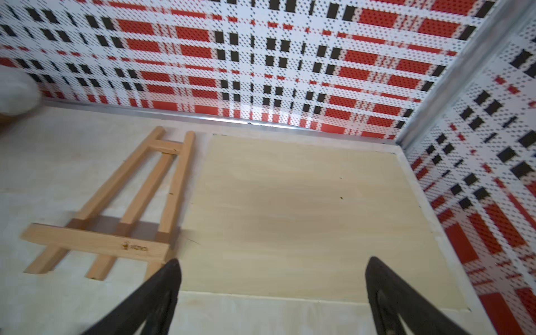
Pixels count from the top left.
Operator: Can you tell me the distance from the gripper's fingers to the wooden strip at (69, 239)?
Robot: 12.0 inches
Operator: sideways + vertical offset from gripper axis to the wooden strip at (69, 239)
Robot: 10.4 inches left; 4.1 inches down
